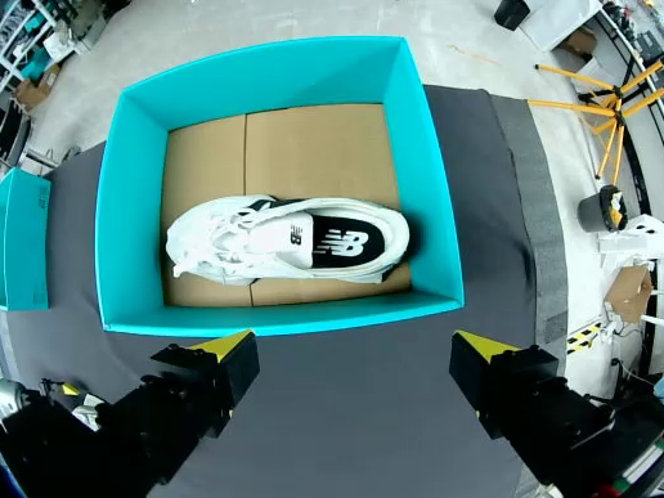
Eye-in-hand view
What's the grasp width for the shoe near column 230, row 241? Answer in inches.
2.9

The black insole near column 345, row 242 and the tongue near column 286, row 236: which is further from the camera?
black insole

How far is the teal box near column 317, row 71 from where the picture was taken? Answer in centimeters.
29.1

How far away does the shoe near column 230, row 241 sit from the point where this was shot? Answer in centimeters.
25.5

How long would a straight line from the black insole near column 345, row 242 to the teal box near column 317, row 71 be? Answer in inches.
8.5

